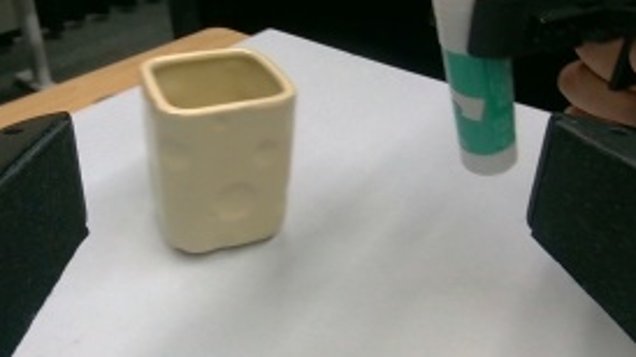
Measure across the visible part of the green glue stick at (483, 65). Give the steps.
Actual size ≈ 2.4 cm
Endpoints: (446, 67), (508, 64)
Size in pixels = √((508 − 446)² + (67 − 64)²) = 62 px
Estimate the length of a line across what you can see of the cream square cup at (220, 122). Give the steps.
Actual size ≈ 12.6 cm
Endpoints: (215, 52), (231, 244)
Size in pixels = √((231 − 215)² + (244 − 52)²) = 193 px
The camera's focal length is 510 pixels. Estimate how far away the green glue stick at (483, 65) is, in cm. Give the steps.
Distance = focal length × actual size / size in pixels = 510 × 2.4 / 62 = 19.7 cm
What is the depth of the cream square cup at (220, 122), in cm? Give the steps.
Distance = focal length × actual size / size in pixels = 510 × 12.6 / 193 = 33.3 cm
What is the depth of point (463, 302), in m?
0.302
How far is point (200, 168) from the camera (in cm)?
28.2
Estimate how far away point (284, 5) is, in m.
1.394
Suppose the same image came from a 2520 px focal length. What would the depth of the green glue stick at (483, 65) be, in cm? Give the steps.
Distance = focal length × actual size / size in pixels = 2520 × 2.4 / 62 = 97.5 cm
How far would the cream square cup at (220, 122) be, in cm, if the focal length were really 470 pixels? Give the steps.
Distance = focal length × actual size / size in pixels = 470 × 12.6 / 193 = 30.7 cm
